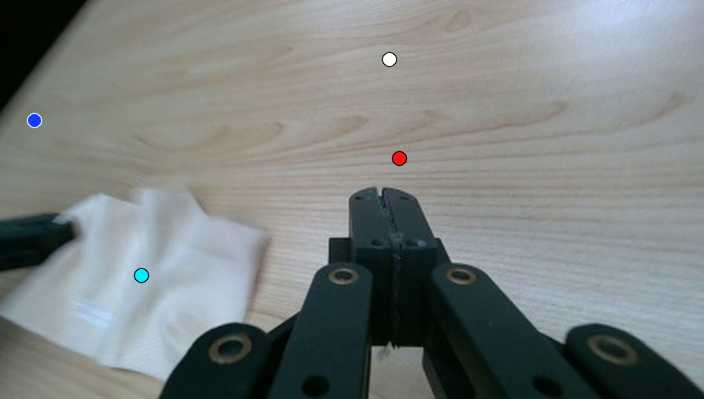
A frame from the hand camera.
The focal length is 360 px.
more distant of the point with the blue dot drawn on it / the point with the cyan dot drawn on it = point with the blue dot drawn on it
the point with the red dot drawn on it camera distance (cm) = 15.8
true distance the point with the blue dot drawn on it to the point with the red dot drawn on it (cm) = 40.9
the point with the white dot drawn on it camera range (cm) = 18.9
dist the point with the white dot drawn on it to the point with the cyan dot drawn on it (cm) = 17.5
